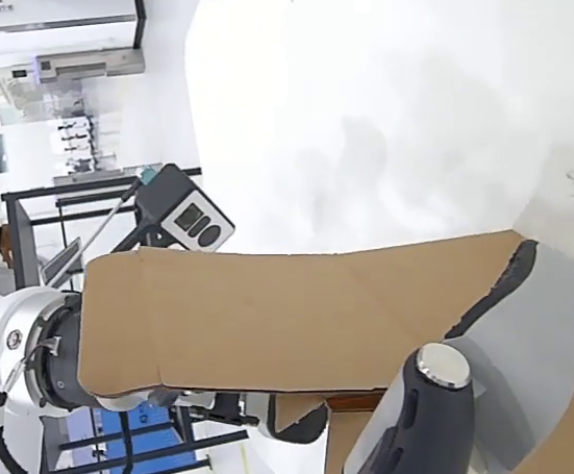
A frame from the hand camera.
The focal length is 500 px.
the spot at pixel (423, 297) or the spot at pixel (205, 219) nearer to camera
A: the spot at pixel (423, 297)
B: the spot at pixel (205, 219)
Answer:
A
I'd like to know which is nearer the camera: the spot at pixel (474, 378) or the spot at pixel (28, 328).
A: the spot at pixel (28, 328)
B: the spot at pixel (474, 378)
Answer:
B
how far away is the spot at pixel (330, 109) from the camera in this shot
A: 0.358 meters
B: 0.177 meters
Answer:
A
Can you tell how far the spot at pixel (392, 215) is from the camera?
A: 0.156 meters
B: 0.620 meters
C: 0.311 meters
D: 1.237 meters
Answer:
C
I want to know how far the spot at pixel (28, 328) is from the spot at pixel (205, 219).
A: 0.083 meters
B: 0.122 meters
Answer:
B
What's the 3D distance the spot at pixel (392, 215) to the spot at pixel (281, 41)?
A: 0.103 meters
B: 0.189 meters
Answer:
B
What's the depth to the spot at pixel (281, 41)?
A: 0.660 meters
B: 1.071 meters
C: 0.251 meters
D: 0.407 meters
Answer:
D
